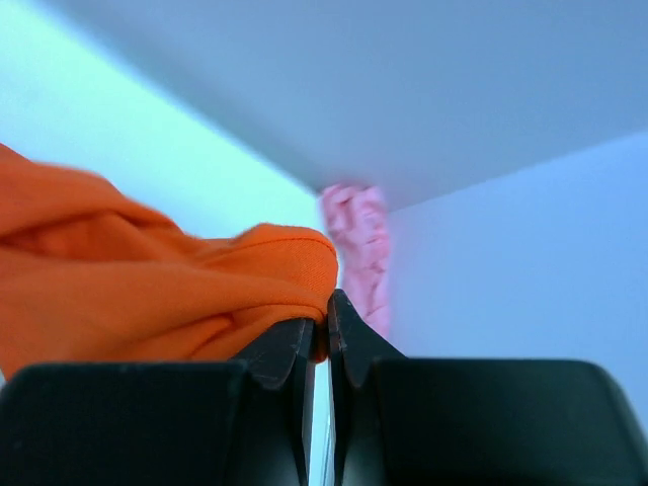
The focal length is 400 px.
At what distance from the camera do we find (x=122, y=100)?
1.393ft

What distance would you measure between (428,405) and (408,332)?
22.70 inches

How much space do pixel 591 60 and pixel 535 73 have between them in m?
0.049

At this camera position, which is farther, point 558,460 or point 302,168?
point 302,168

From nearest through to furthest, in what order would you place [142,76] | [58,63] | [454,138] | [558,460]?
[558,460]
[58,63]
[142,76]
[454,138]

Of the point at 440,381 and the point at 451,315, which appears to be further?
the point at 451,315

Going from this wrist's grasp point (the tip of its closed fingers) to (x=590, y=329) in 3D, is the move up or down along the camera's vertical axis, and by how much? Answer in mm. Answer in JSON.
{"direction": "down", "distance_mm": 75}

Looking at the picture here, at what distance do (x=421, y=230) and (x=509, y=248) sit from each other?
148mm

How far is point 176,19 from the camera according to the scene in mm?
401

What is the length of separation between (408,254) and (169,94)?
413 mm

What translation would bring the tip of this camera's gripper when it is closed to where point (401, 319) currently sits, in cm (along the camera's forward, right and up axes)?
(45.3, 12.2, -9.7)

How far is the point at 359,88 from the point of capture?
1.498ft

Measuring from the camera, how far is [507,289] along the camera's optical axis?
51.1 centimetres

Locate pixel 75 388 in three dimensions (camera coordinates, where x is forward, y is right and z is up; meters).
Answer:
(0.032, -0.020, -0.012)

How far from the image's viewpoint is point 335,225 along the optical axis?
610mm

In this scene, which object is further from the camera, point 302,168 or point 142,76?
point 302,168

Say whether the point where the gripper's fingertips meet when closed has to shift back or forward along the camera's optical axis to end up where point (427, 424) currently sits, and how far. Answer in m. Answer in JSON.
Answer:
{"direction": "back", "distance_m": 0.116}

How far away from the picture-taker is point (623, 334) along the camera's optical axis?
409 mm

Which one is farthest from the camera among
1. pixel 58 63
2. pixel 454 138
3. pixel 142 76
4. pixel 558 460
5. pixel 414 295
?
pixel 414 295

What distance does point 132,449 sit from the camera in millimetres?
29

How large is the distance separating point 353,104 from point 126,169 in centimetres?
26.8

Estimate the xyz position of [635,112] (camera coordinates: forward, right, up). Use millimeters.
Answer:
(440, 351, 143)

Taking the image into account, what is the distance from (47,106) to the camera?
1.208 ft

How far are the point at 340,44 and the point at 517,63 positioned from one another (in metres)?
0.181

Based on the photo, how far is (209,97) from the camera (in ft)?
1.630

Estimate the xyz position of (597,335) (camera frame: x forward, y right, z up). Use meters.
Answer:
(0.424, 0.298, -0.101)

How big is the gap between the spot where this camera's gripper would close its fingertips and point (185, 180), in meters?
0.359
